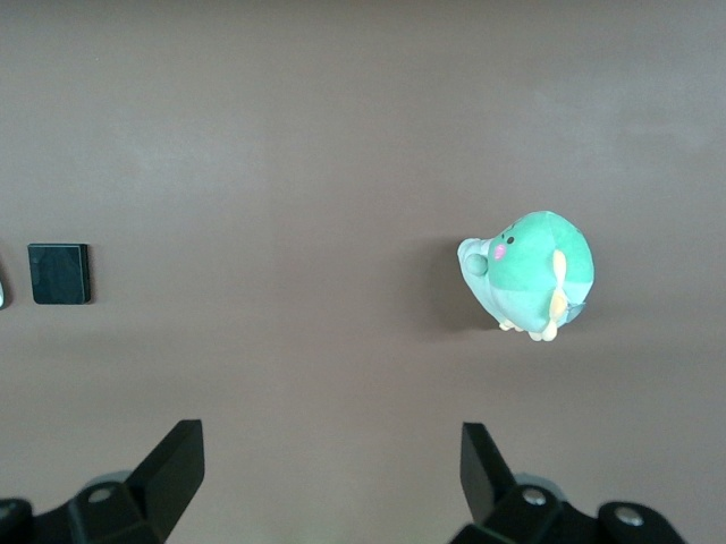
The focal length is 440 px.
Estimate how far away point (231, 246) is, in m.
0.607
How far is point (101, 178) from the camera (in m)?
0.596
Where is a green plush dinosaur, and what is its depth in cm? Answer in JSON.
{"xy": [530, 274], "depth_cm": 43.1}
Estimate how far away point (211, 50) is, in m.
0.569
